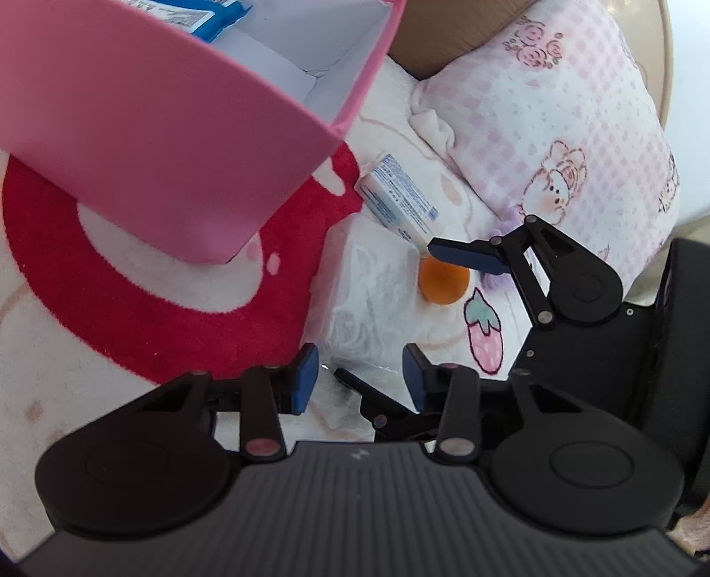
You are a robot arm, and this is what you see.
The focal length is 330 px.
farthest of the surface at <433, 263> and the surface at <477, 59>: the surface at <477, 59>
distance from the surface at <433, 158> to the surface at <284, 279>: 22.5 cm
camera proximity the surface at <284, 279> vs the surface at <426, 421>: the surface at <426, 421>
